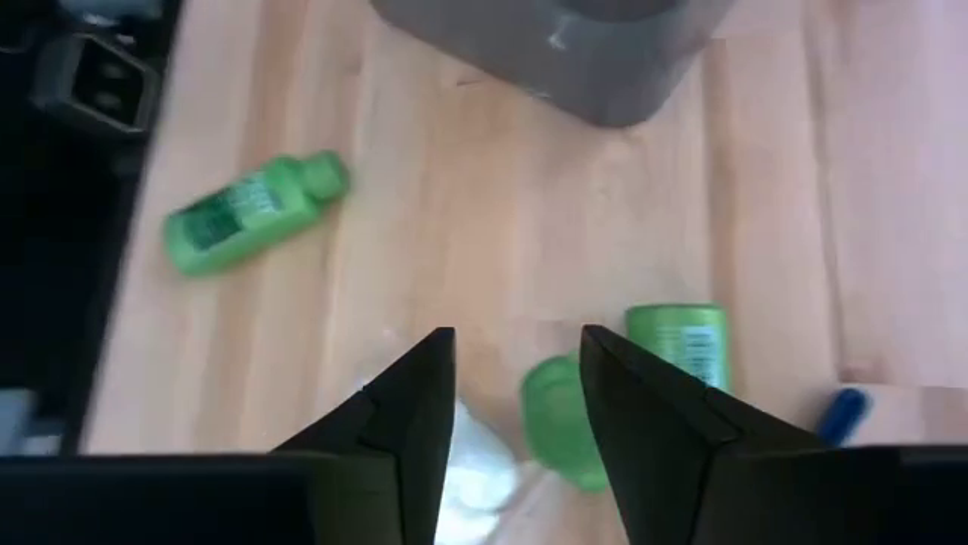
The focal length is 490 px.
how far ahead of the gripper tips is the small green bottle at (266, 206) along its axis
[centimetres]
13.9 cm
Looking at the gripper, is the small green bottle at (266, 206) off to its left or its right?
left
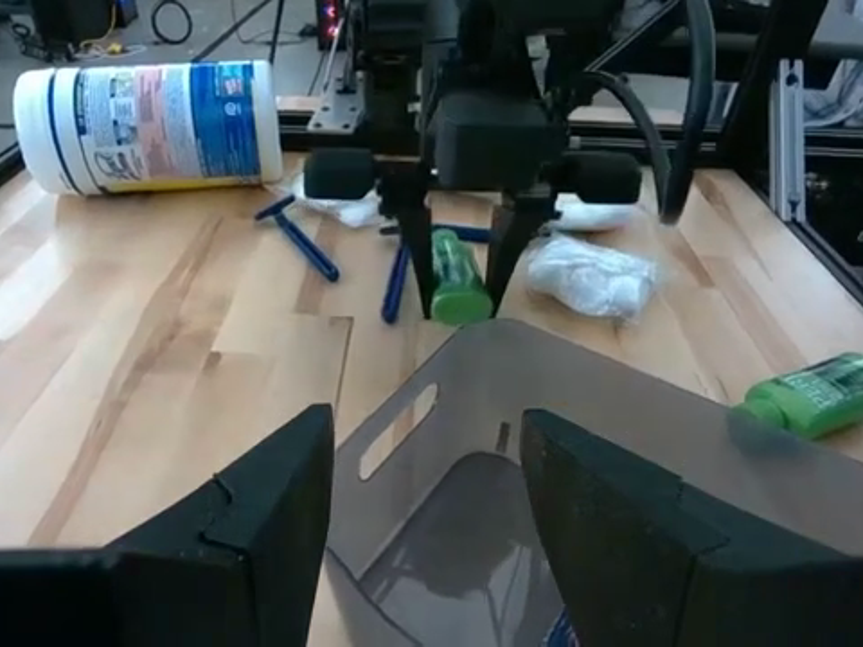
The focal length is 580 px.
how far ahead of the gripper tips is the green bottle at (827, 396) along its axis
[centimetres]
18.0 cm
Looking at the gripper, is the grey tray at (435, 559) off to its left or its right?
right
